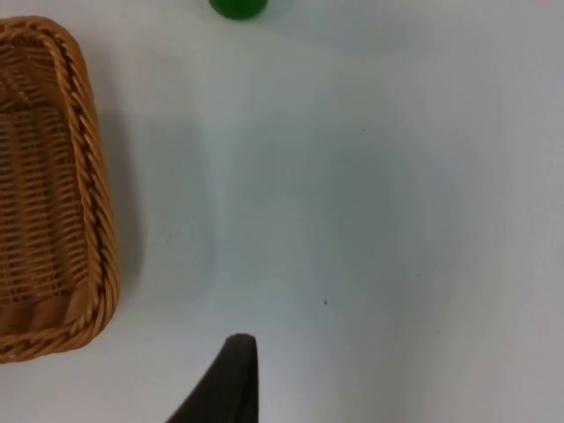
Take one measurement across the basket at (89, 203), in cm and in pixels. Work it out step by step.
Actual size ≈ 18.7 cm
Edges: (59, 25), (59, 352)
Apparent size = 352 - 25 = 327 px
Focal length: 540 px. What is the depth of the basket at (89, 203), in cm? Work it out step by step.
Depth = focal length * actual size / apparent size = 540 * 18.7 / 327 = 30.9 cm
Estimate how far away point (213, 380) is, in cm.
9.3
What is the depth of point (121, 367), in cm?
34.6
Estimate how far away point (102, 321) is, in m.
0.292
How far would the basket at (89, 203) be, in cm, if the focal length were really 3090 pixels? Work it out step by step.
Depth = focal length * actual size / apparent size = 3090 * 18.7 / 327 = 176.7 cm
